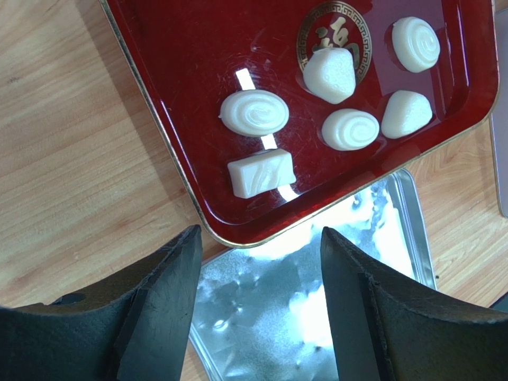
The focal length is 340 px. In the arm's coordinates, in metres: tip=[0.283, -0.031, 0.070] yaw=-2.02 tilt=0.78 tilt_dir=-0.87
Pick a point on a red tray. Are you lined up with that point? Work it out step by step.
Red tray: at (182, 71)
Spot straight below the gripper: (224, 208)
Error right in the picture ≈ -0.023 m
Error up in the picture ≈ 0.077 m
Picture right, in the arm's axes = (cos(yaw), sin(yaw)) = (cos(-2.02), sin(-2.02)) = (-0.434, -0.901)
Picture up, in the arm's axes = (-sin(yaw), cos(yaw)) = (0.901, -0.434)
Move = error right × picture right + error up × picture up = -0.023 × (-0.434, -0.901) + 0.077 × (0.901, -0.434) = (0.079, -0.013) m
Goal = tip + move = (0.283, -0.031) + (0.079, -0.013) = (0.362, -0.044) m
Distance to move = √(0.079² + (-0.013)²) = 0.080 m
Lined up (within 0.02 m)? 0.080 ≥ 0.02, so no
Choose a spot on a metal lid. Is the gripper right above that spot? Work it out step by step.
Metal lid: at (293, 317)
Spot straight below the gripper: (224, 208)
Error right in the picture ≈ 0.051 m
Error up in the picture ≈ -0.084 m
Picture right, in the arm's axes = (cos(yaw), sin(yaw)) = (cos(-2.02), sin(-2.02)) = (-0.434, -0.901)
Picture up, in the arm's axes = (-sin(yaw), cos(yaw)) = (0.901, -0.434)
Move = error right × picture right + error up × picture up = 0.051 × (-0.434, -0.901) + (-0.084) × (0.901, -0.434) = (-0.098, -0.009) m
Goal = tip + move = (0.283, -0.031) + (-0.098, -0.009) = (0.185, -0.040) m
Distance to move = √((-0.098)² + (-0.009)²) = 0.098 m
Lined up (within 0.02 m)? 0.098 ≥ 0.02, so no
